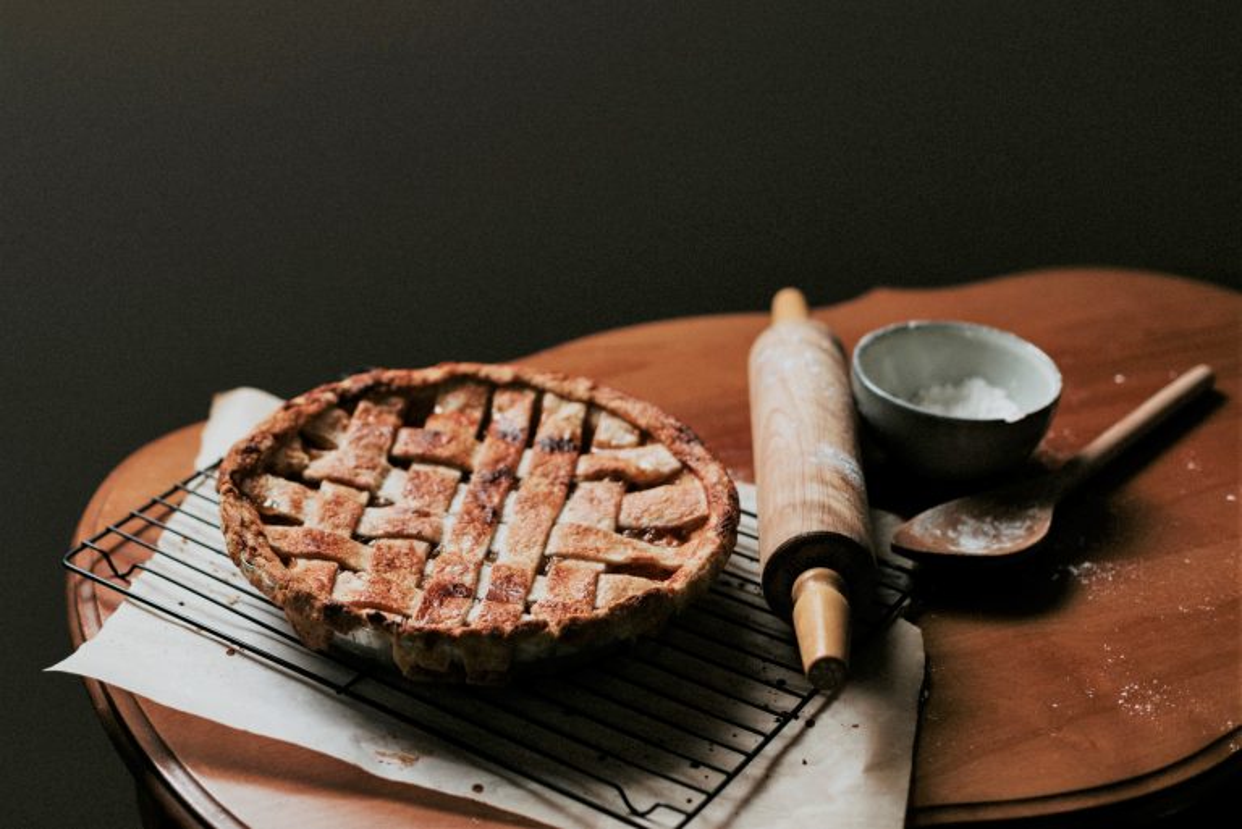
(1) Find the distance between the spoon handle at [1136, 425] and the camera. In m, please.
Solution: Roughly 1.050 m.
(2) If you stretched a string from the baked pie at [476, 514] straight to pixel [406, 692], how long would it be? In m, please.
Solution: Roughly 0.105 m.
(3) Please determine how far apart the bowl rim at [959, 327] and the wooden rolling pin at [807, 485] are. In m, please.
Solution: Roughly 0.216 m.
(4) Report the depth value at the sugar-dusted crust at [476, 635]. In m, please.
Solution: Roughly 0.828 m.
